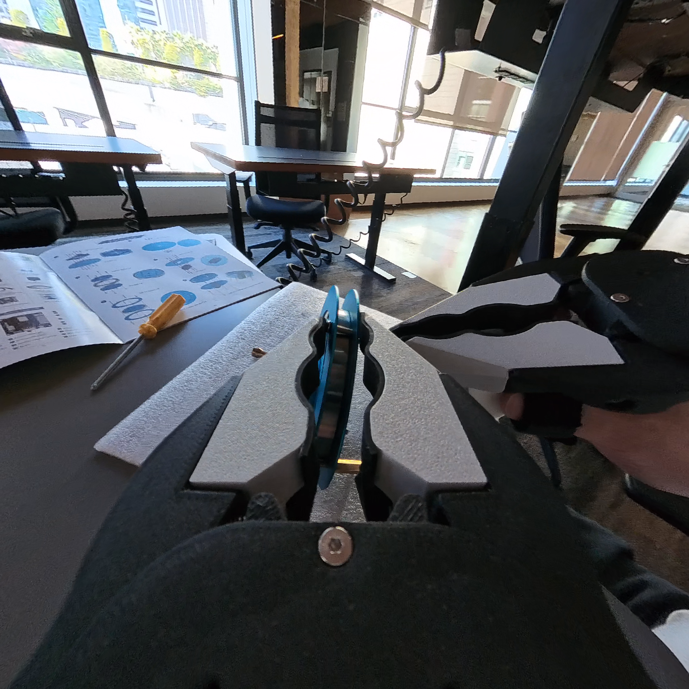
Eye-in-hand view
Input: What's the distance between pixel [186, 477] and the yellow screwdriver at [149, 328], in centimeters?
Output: 28.6
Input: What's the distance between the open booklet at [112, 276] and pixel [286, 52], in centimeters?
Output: 305.8
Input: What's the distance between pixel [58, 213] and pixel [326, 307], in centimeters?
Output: 183.8
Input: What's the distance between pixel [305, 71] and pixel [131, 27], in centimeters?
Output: 133.3
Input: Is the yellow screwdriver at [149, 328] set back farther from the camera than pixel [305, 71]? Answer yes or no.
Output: No.
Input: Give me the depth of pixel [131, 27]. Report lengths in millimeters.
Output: 2217
